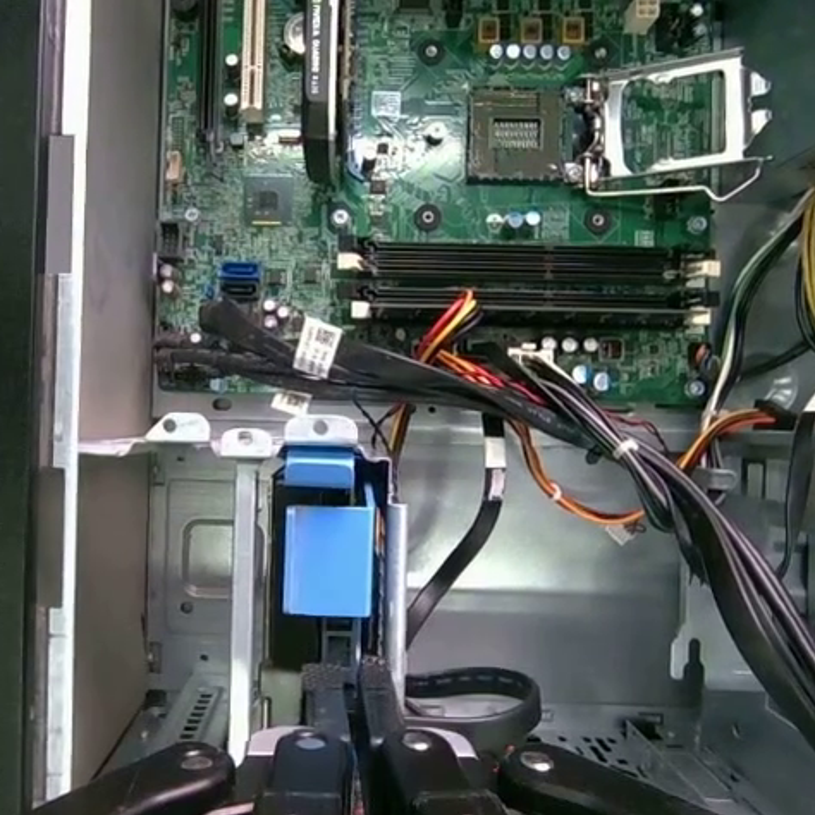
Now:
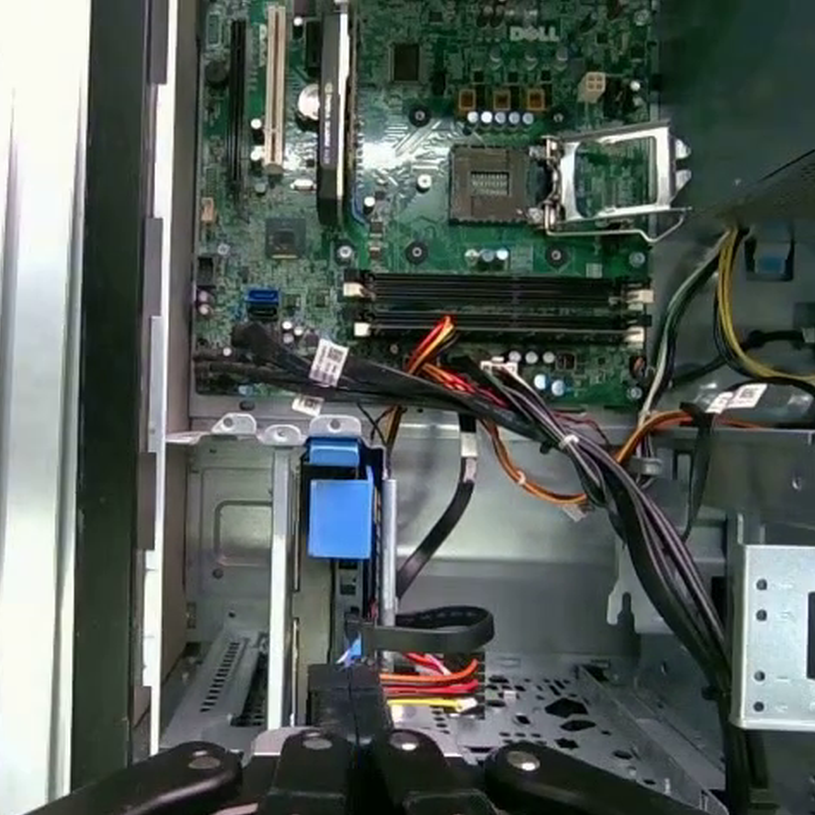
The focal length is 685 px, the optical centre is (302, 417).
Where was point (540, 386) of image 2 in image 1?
[580, 379]
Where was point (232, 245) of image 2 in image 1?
[203, 209]
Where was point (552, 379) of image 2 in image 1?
[594, 371]
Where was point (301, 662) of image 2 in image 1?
hidden
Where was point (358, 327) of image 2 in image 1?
[356, 307]
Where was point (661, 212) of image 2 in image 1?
[729, 164]
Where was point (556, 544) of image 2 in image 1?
[597, 572]
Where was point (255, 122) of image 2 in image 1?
[230, 59]
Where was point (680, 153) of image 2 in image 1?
[756, 89]
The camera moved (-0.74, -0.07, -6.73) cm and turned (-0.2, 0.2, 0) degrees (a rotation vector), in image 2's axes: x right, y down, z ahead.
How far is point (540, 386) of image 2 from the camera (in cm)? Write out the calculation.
Match in image 1: (580, 379)
Lens distortion: small
Without the rotation = (580, 379) rotated by (0.2, -0.2, 0) degrees = (577, 377)
Shift in x = 577 - 540 = 37 px
Pixels from centre = 577 - 302 = 275 px
Depth = (focal length · move right - pixels from centre · move ahead) / shift = (685 · (-0.74) - 275 · (-6.73)) / 37 = (-506.9 - (-1850.75)) / 37 = 1343.85 / 37 = 36.3 cm
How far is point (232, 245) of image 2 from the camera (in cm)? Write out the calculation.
Match in image 1: (203, 209)
Lens distortion: small
Without the rotation = (203, 209) rotated by (0.2, -0.2, 0) degrees = (200, 206)
Shift in y = 206 - 245 = -39 px
Pixels from centre = 206 - 417 = -211 px
Depth = (focal length · move down - pixels from centre · move ahead) / shift = (685 · (-0.07) - (-211) · (-6.73)) / (-39) = (-47.95 - 1420.03) / (-39) = -1467.98 / (-39) = 37.6 cm
